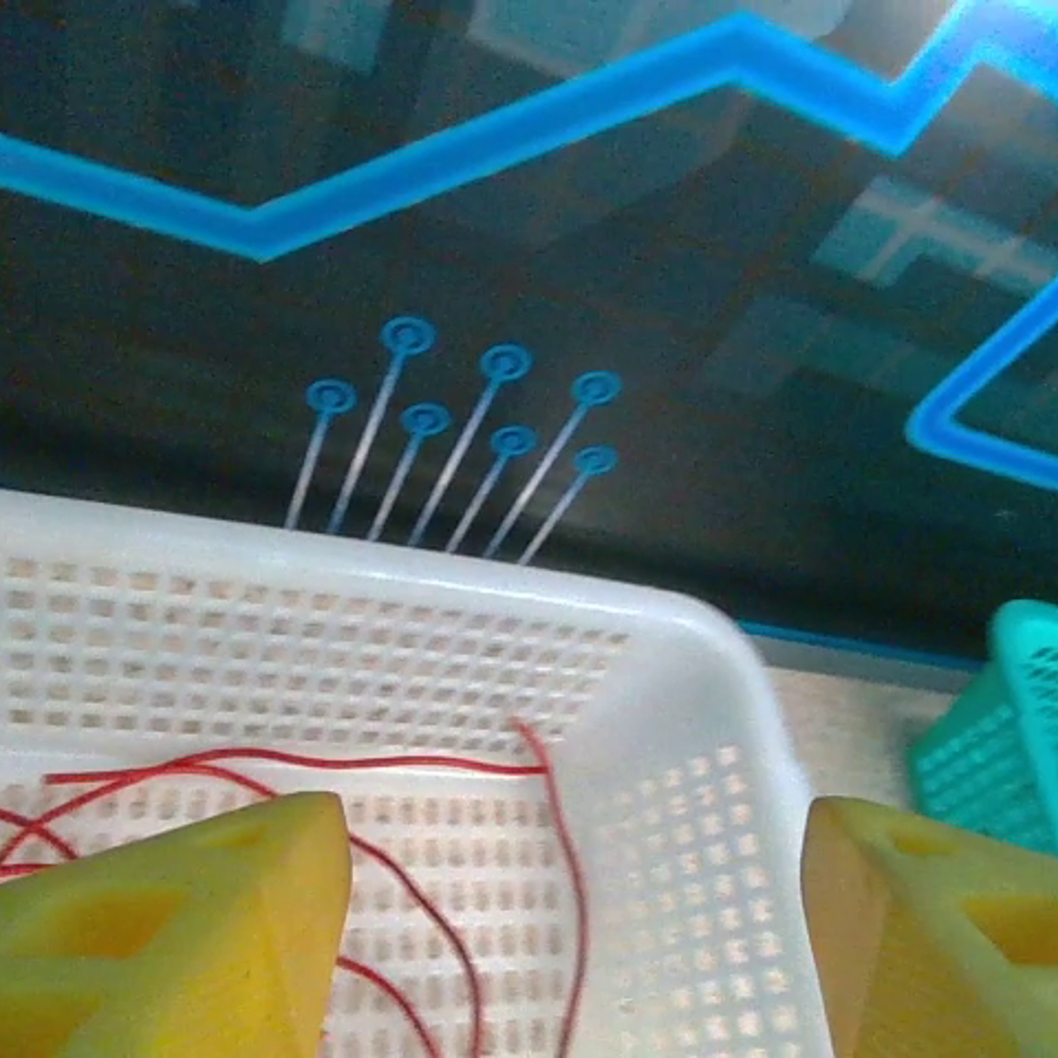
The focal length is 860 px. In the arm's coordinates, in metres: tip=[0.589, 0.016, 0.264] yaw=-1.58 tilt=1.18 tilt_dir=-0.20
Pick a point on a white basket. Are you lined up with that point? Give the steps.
White basket: at (40, 633)
Spot straight below the gripper: below the image
Offset right in the image ≈ -0.092 m
Offset up in the image ≈ 0.099 m
Image right, in the arm's axes = (cos(yaw), sin(yaw)) = (cos(-1.58), sin(-1.58)) = (-0.009, -1.000)
Image up, in the arm's axes = (-sin(yaw), cos(yaw)) = (1.000, -0.009)
Move = offset right × image right + offset up × image up = -0.092 × (-0.009, -1.000) + 0.099 × (1.000, -0.009) = (0.100, 0.091) m
Goal = tip + move = (0.589, 0.016) + (0.100, 0.091) = (0.689, 0.107) m
Length of the move = √(0.100² + 0.091²) = 0.135 m
Lined up (within 0.02 m)? 0.135 ≥ 0.02, so no
